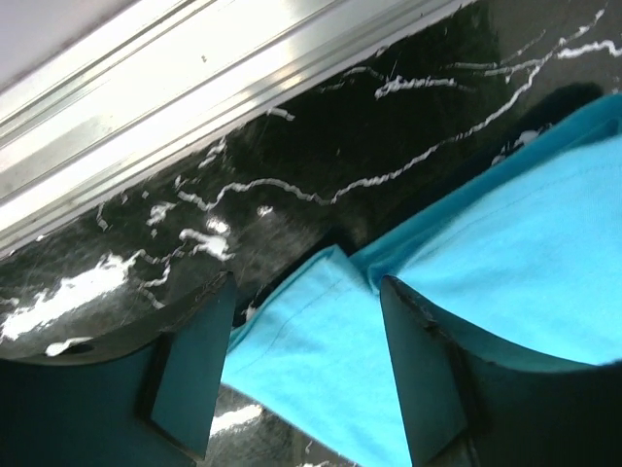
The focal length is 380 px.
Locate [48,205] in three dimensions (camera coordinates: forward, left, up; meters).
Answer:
(0.155, 0.110, 0.013)

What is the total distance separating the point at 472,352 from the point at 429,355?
19mm

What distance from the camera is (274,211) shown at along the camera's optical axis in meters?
0.156

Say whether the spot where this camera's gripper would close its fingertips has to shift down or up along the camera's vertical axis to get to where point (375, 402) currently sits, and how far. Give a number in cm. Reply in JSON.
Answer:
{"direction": "down", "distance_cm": 7.3}

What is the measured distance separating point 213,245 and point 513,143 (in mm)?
127

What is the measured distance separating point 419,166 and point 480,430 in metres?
0.102

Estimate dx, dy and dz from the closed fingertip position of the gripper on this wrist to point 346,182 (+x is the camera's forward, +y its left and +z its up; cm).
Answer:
(0.0, -1.5, 4.1)

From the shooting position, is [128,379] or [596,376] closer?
[596,376]

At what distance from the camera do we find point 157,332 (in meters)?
0.087

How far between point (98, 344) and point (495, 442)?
7.8cm

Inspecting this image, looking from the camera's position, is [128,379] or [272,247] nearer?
[128,379]

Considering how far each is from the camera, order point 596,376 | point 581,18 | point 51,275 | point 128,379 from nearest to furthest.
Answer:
point 596,376 → point 128,379 → point 581,18 → point 51,275

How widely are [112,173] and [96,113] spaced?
0.075 feet

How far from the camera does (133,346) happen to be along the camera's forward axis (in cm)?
7.7

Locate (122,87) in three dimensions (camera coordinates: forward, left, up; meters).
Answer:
(0.133, 0.067, 0.053)

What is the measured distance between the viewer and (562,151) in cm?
12.6

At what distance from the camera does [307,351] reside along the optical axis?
18.6cm

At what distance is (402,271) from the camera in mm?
160

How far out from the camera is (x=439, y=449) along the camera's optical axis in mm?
85

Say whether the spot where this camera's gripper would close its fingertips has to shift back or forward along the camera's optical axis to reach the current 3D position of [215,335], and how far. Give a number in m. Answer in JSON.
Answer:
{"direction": "back", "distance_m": 0.027}

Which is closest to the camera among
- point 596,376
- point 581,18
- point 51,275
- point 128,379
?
point 596,376

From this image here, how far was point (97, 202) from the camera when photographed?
0.154 m

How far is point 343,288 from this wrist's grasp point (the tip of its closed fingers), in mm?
24

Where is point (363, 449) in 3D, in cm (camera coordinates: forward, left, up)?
(23.2, -3.2, -13.1)

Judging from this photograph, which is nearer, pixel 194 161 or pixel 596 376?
pixel 596 376

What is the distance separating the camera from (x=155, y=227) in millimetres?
160

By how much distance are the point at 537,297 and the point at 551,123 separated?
3.12 inches
